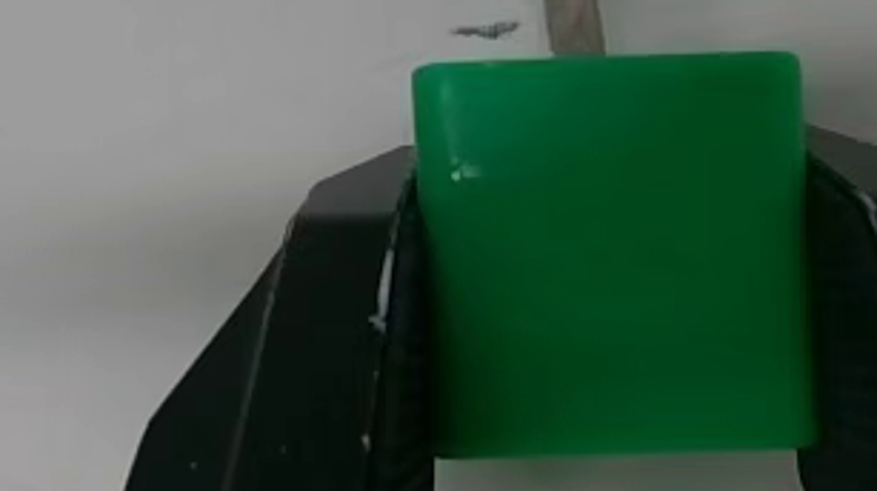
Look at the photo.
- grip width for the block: 1 inch
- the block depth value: 3 inches
